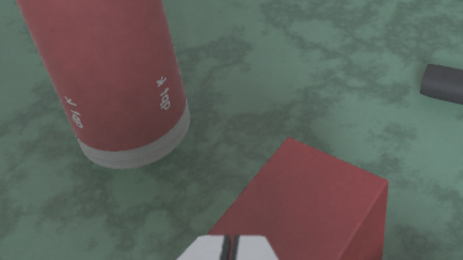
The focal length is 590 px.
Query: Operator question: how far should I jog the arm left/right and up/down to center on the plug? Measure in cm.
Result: Right by 11.6 cm, then up by 0.2 cm
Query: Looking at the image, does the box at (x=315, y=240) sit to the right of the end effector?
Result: Yes
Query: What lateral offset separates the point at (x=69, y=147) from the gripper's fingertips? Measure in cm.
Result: Left by 10.8 cm
